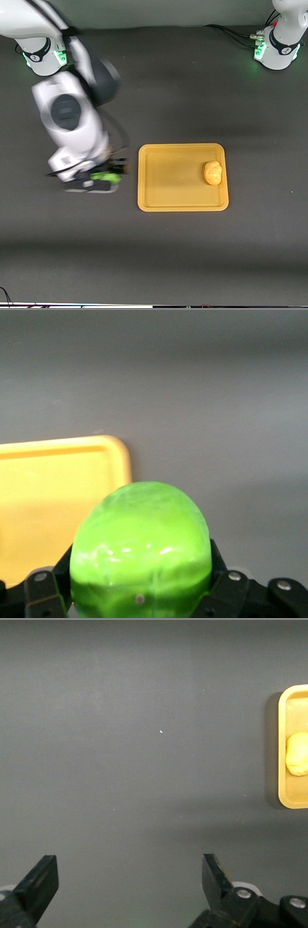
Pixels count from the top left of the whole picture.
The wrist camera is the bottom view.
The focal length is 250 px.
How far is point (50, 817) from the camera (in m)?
0.61
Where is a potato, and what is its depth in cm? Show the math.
Position in the image: (304, 754)
Edge pixels: (303, 732), (303, 775)
Span in the image = 775 − 732 = 43 px
Actual span ≈ 9.0 cm
Depth = focal length × actual span / span in the image = 250 × 9.0 / 43 = 52.3 cm
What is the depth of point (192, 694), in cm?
55.0
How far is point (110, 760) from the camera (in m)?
0.58
